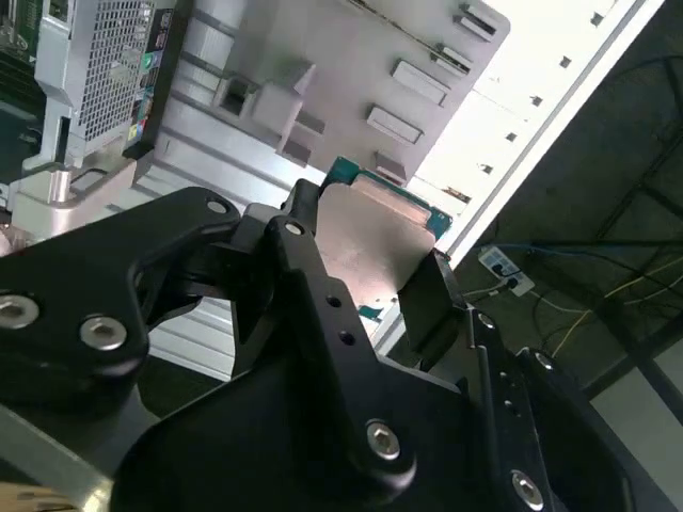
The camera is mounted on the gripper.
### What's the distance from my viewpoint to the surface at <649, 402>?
~159.8 centimetres.

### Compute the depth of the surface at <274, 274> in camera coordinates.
~9.7 centimetres.

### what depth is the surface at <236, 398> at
~6.7 centimetres.

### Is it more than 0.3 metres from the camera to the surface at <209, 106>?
Yes.

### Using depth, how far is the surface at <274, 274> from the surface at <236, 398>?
~3.5 centimetres.

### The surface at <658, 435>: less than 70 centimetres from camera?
No.

